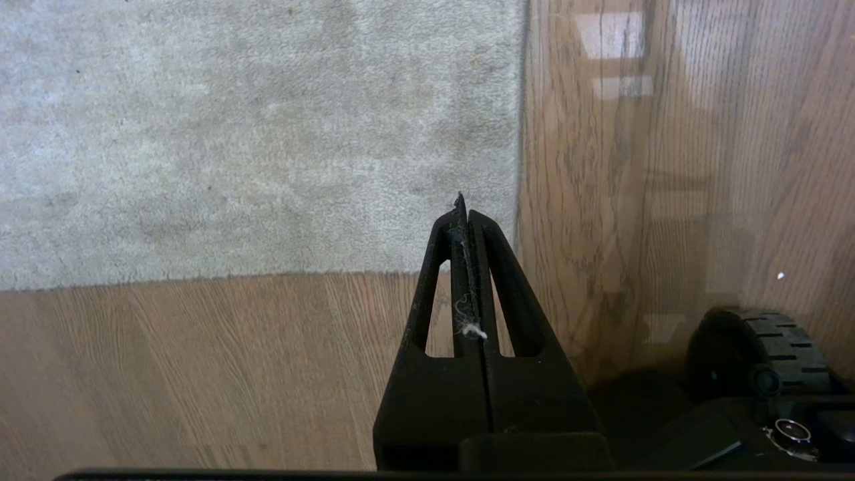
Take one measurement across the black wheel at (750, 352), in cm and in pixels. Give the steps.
Actual size ≈ 13.3 cm
Endpoints: (687, 354), (818, 350)
Size in pixels = √((818 - 687)² + (354 - 350)²) = 131 px
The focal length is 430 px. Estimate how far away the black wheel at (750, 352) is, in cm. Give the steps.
Distance from the camera = focal length · actual size / size in pixels = 430 · 13.3 / 131 = 43.7 cm
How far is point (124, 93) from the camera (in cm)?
43.0
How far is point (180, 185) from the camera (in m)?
0.466
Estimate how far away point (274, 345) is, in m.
0.557
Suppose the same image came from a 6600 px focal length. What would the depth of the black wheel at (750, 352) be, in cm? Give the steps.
Distance from the camera = focal length · actual size / size in pixels = 6600 · 13.3 / 131 = 670.1 cm
